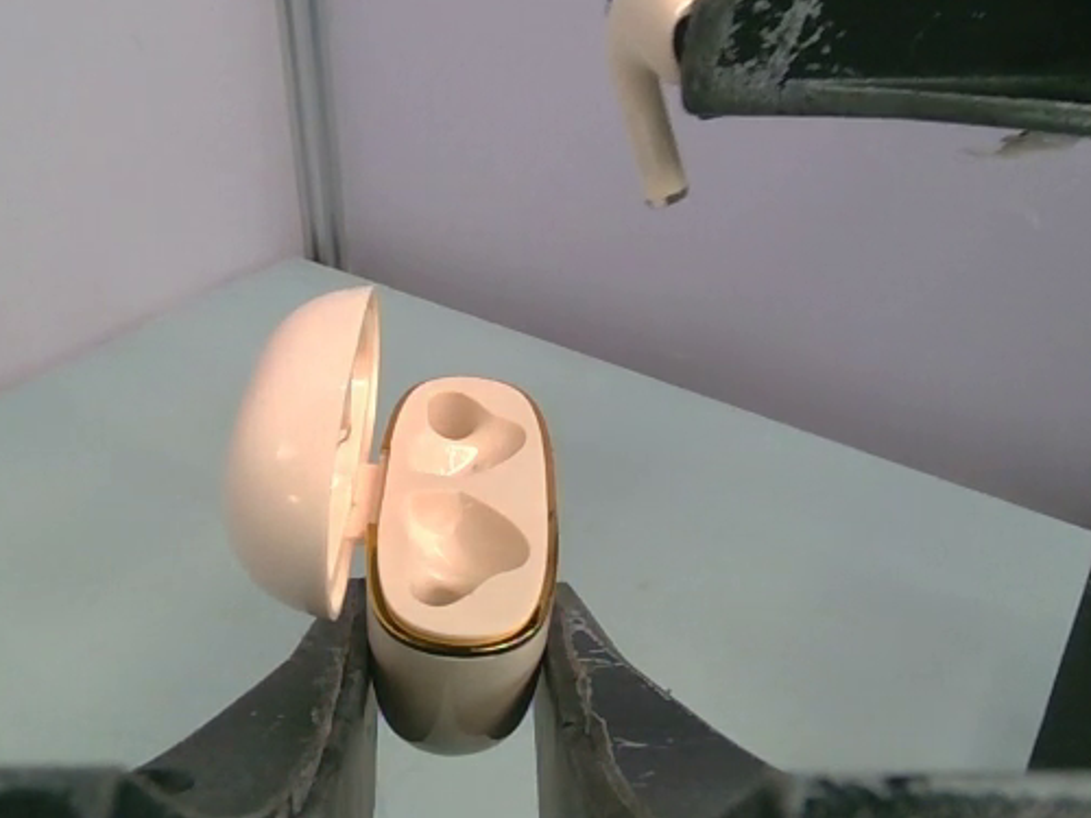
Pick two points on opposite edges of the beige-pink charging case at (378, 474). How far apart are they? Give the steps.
True size ≈ 4.8 cm
Opposite edges: (264, 351), (542, 650)
Size in pixels = √((542 − 264)² + (650 − 351)²) = 408 px
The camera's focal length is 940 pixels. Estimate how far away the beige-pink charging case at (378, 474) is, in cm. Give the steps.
Depth = focal length × true size / size in pixels = 940 × 4.8 / 408 = 11.1 cm
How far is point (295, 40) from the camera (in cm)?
79.6
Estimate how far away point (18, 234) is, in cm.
67.4
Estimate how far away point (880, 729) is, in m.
0.460
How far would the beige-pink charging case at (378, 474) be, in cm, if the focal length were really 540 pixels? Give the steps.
Depth = focal length × true size / size in pixels = 540 × 4.8 / 408 = 6.4 cm
